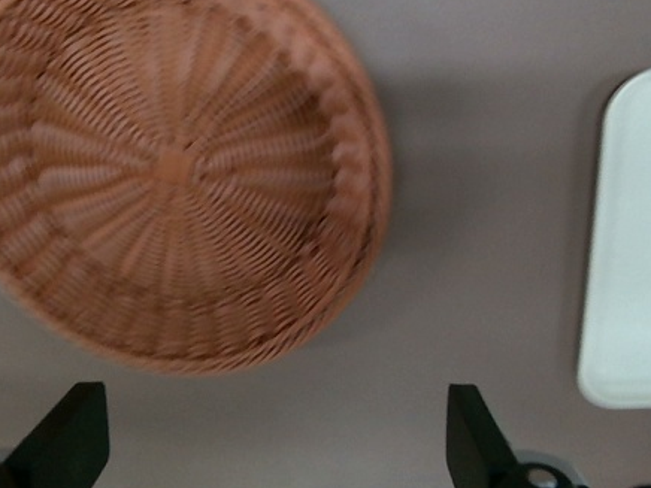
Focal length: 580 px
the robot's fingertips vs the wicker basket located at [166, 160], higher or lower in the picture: lower
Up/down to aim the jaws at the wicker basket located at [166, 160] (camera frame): up
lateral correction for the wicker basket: left
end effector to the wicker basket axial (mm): 254
